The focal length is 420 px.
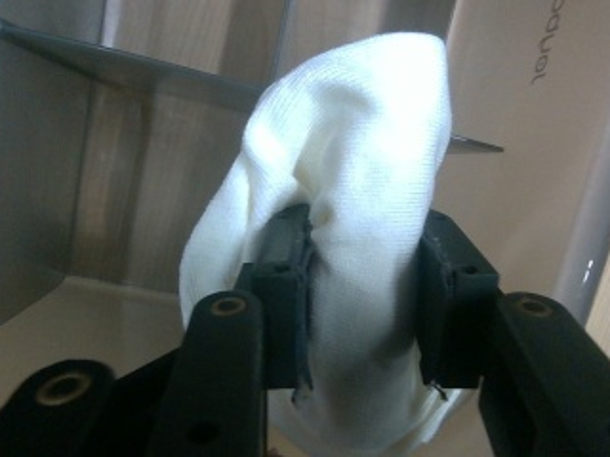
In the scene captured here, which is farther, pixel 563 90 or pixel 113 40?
pixel 113 40

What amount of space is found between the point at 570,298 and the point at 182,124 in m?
0.122

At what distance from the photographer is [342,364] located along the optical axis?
0.091 meters

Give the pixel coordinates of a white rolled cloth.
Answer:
(353,134)

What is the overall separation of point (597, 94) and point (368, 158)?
4.4 centimetres

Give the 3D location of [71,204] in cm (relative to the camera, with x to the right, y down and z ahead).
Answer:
(-7.8, -0.8, 14.1)

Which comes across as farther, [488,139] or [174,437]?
[488,139]

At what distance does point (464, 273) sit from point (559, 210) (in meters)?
0.024

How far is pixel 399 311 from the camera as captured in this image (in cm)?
8.9

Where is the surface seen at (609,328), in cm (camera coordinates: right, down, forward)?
(12.7, 4.2, 16.7)

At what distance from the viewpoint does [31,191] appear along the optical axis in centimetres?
11.4

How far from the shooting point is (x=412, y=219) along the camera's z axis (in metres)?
0.086

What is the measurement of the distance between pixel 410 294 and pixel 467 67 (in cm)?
8.1

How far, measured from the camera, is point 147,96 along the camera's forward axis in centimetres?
13.8

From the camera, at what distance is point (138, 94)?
138 millimetres

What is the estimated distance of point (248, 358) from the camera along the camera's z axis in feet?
0.202

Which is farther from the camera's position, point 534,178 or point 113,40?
point 113,40

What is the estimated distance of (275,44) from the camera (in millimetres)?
139
